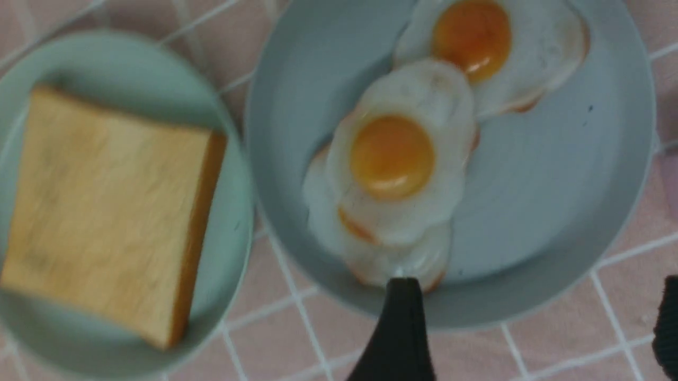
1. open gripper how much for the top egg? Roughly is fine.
66 millimeters
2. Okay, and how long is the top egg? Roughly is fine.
94 millimeters
